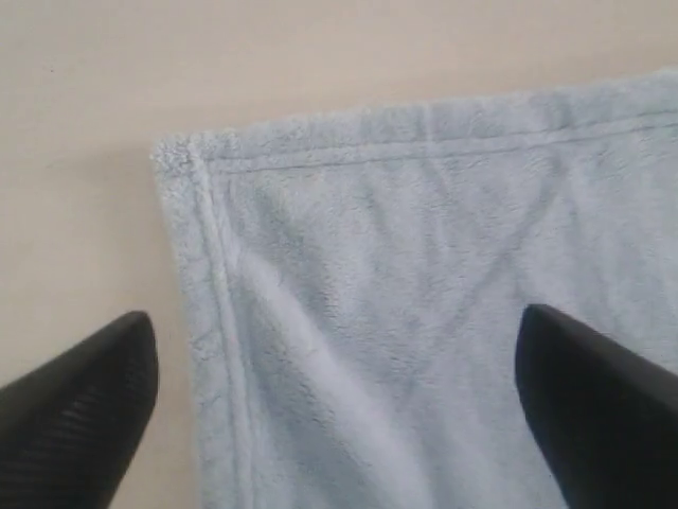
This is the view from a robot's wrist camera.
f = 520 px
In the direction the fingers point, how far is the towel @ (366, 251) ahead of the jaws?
10.9 cm along the approach axis.
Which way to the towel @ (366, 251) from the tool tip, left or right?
Easy: right.
